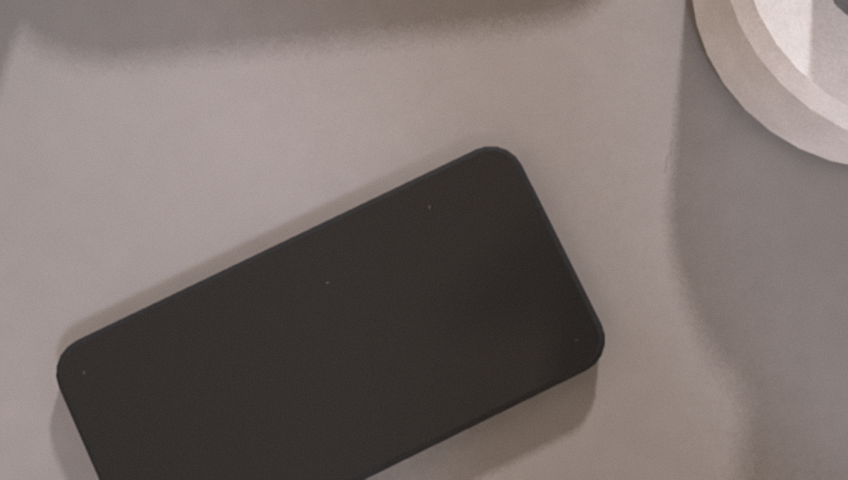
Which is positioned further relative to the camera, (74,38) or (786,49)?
(74,38)

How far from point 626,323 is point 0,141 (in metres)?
0.194

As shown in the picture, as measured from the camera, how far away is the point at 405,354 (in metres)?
0.251

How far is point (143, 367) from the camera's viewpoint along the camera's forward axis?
0.251 meters

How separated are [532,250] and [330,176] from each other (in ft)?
0.209

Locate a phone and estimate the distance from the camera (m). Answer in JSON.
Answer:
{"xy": [343, 340], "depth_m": 0.251}

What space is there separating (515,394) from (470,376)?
0.014m

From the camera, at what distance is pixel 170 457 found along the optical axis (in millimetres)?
248

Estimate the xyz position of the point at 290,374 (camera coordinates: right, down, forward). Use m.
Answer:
(-0.038, 0.038, 0.250)

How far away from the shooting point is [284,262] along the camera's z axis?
0.831 ft

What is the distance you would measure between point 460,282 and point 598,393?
0.170ft

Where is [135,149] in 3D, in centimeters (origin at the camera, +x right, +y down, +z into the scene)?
(-8.6, -2.7, 26.5)

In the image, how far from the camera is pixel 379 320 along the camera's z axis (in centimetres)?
25.2

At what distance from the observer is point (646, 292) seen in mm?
260

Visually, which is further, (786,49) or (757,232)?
(757,232)

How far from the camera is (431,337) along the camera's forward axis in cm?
25.1

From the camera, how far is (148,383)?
250mm
